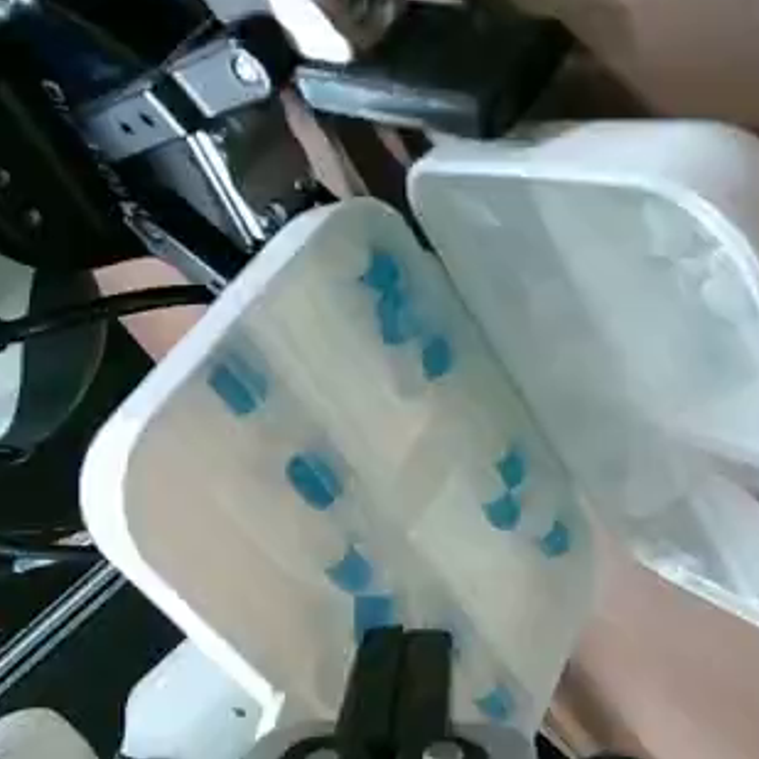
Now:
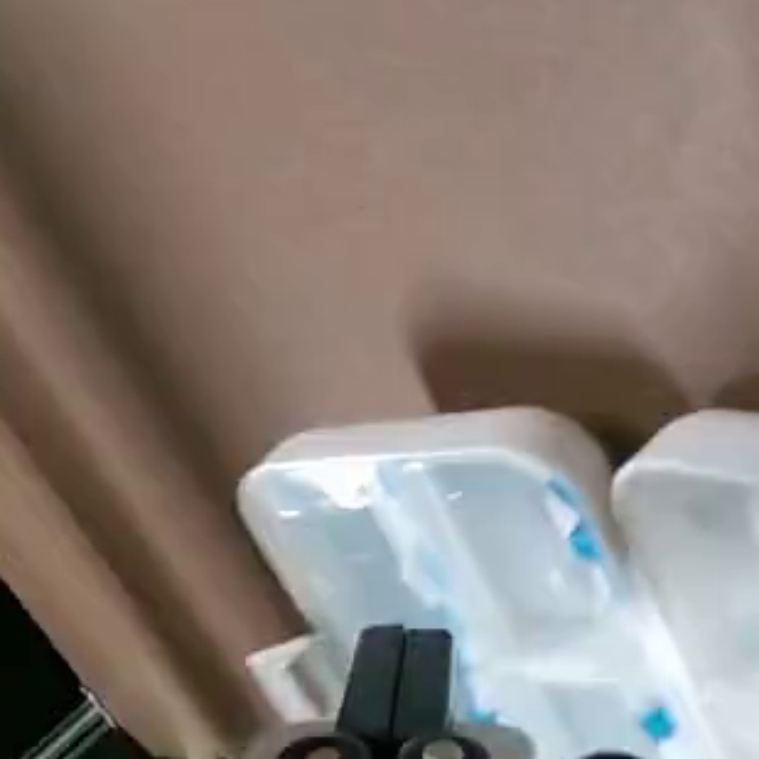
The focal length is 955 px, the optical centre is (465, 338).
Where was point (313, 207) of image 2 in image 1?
out of view
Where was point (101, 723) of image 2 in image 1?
hidden
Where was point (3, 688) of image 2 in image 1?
hidden
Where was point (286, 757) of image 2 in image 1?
on the gripper
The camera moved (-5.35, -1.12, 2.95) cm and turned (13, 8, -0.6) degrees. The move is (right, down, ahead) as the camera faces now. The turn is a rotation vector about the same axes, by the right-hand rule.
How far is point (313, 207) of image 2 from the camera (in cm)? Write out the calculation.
Match in image 1: out of view, so can't triangulate
Depth ≈ 18.4 cm
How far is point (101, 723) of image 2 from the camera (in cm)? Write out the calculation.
Match in image 1: hidden, so can't triangulate
Depth ≈ 129.3 cm
